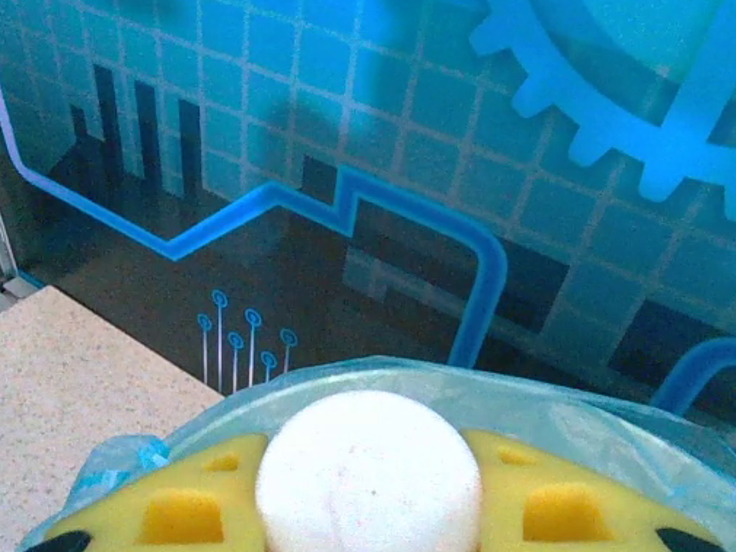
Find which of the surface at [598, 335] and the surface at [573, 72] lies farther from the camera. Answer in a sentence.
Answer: As for the surface at [598, 335] and the surface at [573, 72], the farther away is the surface at [598, 335].
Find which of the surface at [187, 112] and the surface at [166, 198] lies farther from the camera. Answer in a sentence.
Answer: As for the surface at [187, 112] and the surface at [166, 198], the farther away is the surface at [166, 198].
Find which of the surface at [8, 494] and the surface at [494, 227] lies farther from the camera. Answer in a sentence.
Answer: As for the surface at [8, 494] and the surface at [494, 227], the farther away is the surface at [8, 494].
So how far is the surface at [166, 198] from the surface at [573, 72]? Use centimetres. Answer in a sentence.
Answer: The real-world distance between the surface at [166, 198] and the surface at [573, 72] is approximately 32.6 centimetres.
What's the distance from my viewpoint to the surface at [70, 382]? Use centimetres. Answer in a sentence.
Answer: In camera coordinates, the surface at [70, 382] has a depth of 55.0 centimetres.
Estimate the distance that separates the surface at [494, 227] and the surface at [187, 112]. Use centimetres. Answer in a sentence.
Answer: Taking depth into account, the surface at [494, 227] and the surface at [187, 112] are 23.0 centimetres apart.
